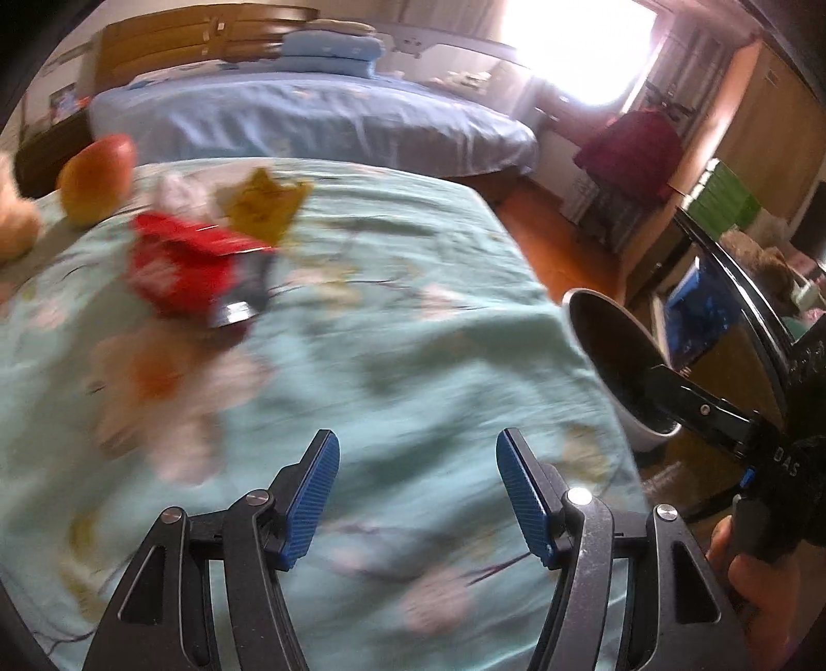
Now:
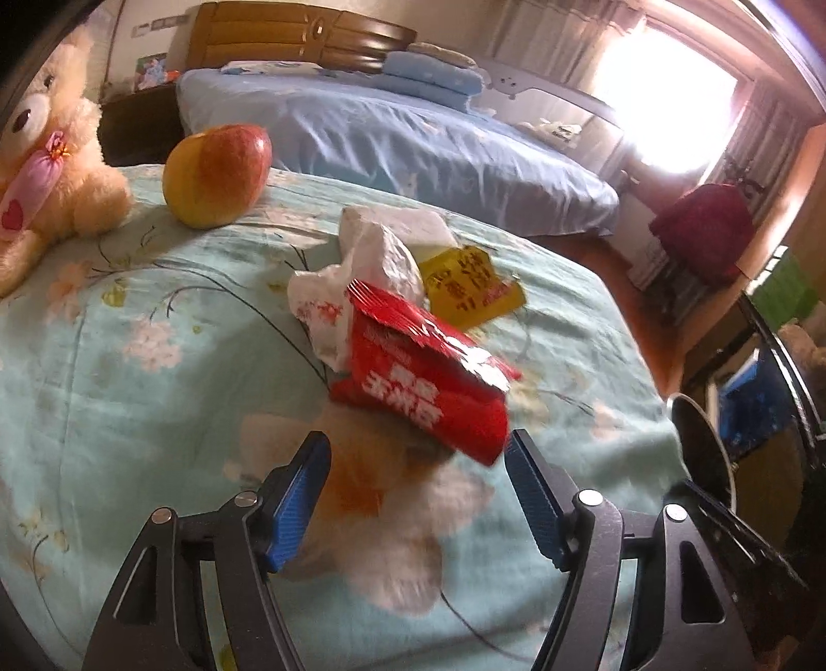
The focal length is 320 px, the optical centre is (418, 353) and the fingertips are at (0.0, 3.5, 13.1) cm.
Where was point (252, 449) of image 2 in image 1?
[98, 364]
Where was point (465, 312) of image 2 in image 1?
[261, 223]
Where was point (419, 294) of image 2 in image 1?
[206, 215]
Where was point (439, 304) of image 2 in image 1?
[239, 222]
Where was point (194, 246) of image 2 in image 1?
[82, 239]
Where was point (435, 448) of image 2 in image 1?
[225, 337]
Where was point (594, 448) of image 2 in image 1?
[417, 327]
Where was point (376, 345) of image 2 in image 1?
[144, 254]
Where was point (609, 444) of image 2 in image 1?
[440, 322]
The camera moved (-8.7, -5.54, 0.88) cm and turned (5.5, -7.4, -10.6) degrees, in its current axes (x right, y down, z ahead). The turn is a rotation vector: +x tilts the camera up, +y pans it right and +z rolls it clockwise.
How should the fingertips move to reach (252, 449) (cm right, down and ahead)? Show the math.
Same point in image 1: (98, 364)
Lens distortion: too large to triangulate
Estimated depth ≈ 12.0 cm
Right of the camera ≈ -7.2 cm
Down from the camera ≈ 4.1 cm
Offset = (right, down, depth) − fingertips = (-7.2, 4.1, 12.0) − (0.0, 3.5, 13.1) = (-7.2, 0.6, -1.1) cm
Between the fingers? no
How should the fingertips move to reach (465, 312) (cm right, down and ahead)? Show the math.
Same point in image 1: (261, 223)
Lens distortion: too large to triangulate
Estimated depth ≈ 17.7 cm
Right of the camera = (x − centre x) × depth ÷ focal length = (465 − 418) × 17.7 ÷ 320 = 2.6 cm
Down from the camera = (y − centre y) × depth ÷ focal length = (312 − 353) × 17.7 ÷ 320 = -2.3 cm
Offset = (right, down, depth) − fingertips = (2.6, -2.3, 17.7) − (0.0, 3.5, 13.1) = (2.6, -5.8, 4.6) cm
Between the fingers? no
